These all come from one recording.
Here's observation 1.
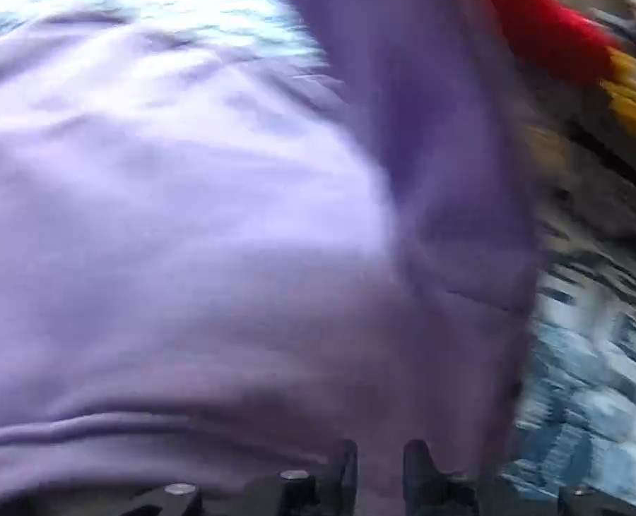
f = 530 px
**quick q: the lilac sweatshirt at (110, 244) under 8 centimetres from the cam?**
No

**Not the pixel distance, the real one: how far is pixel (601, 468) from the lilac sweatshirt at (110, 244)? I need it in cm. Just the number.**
27.0

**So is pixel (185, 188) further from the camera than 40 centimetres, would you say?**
No

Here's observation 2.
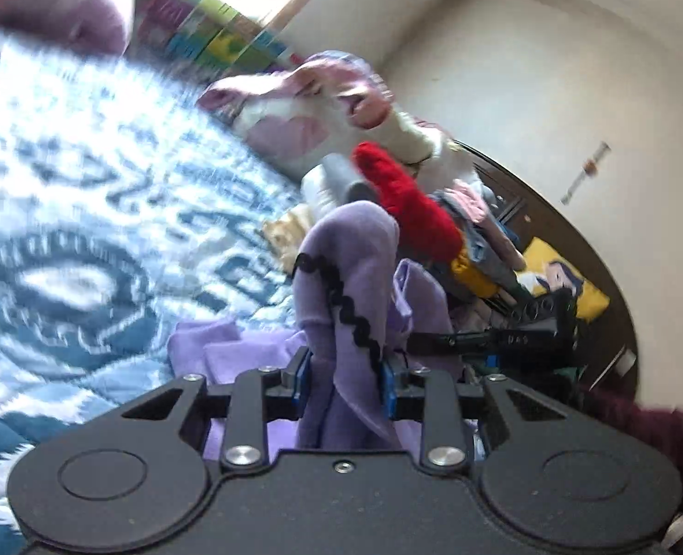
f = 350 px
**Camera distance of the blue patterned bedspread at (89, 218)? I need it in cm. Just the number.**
25.5

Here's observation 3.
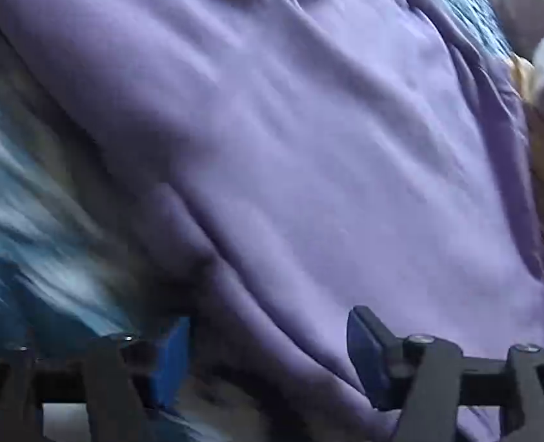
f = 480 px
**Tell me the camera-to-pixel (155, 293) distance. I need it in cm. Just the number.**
15.4

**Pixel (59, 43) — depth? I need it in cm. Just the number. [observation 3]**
13.7

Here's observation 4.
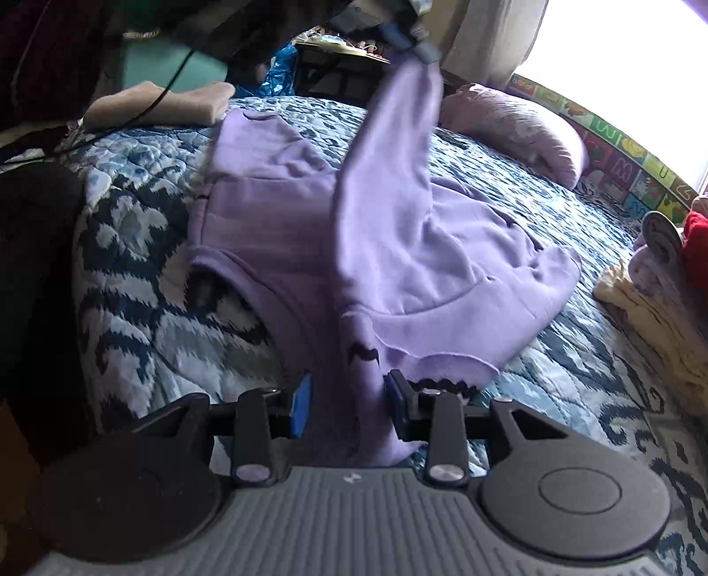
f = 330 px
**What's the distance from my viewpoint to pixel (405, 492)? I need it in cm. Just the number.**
5.2

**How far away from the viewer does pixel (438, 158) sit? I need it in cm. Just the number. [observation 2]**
111.6

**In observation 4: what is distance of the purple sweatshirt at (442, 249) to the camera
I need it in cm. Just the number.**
27.4

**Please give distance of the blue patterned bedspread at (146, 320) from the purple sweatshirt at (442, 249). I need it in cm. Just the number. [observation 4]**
23.7

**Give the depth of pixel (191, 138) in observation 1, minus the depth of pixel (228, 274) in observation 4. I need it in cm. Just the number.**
10.1

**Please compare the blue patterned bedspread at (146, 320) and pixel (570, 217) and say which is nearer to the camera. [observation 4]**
blue patterned bedspread at (146, 320)

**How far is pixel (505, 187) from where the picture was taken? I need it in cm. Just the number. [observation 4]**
67.4

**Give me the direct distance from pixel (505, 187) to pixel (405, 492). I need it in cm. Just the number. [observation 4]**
77.1

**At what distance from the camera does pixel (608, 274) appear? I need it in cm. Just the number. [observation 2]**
112.5

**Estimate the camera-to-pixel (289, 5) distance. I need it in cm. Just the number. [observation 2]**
129.5

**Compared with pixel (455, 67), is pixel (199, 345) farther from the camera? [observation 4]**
No

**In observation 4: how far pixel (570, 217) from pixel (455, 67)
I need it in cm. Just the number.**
138.9

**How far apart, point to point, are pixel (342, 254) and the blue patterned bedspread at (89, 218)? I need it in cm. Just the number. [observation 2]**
27.0

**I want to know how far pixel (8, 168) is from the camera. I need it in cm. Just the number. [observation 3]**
13.4

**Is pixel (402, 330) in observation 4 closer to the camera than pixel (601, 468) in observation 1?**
Yes

